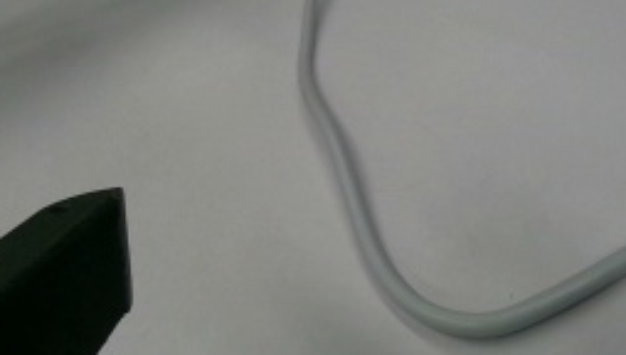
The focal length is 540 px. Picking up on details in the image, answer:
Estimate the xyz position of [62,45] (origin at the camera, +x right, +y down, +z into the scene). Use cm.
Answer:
(-17.7, -9.4, 38.2)

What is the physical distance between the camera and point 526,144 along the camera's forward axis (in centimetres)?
20.5

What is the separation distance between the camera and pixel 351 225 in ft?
0.673

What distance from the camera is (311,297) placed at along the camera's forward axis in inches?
7.50

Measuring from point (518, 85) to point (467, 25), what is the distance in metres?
0.054

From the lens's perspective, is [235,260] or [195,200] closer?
[235,260]

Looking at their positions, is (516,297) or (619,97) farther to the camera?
(619,97)

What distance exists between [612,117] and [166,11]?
0.958 feet

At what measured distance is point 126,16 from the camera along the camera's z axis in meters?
0.385

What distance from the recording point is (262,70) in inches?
11.45

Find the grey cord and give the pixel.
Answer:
[351,203]

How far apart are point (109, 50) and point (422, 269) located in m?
0.270

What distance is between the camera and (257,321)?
0.191 m

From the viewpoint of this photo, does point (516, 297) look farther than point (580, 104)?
No

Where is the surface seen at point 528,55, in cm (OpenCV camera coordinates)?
(9.8, -5.5, 23.8)

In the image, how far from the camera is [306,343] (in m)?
0.180

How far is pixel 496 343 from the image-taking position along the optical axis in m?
0.160

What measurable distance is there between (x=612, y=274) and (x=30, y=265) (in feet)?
0.517
